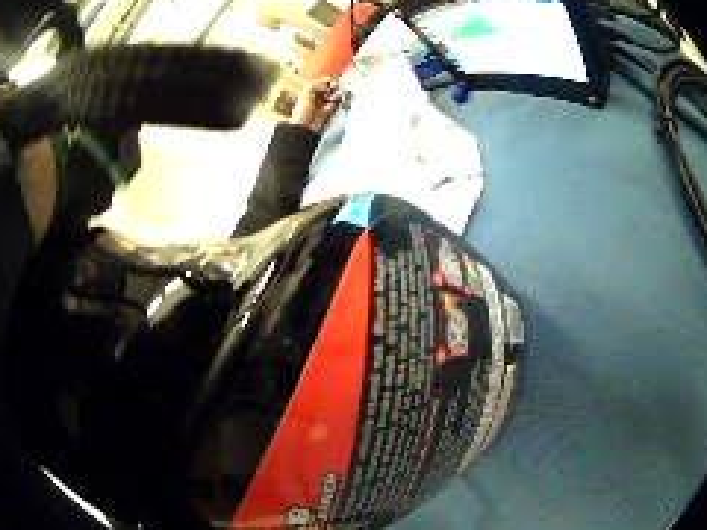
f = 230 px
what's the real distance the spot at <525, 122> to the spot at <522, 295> 4.5 inches
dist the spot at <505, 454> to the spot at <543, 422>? 1.1 inches
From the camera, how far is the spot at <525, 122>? 4.3 inches
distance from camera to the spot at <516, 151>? 4.5 inches
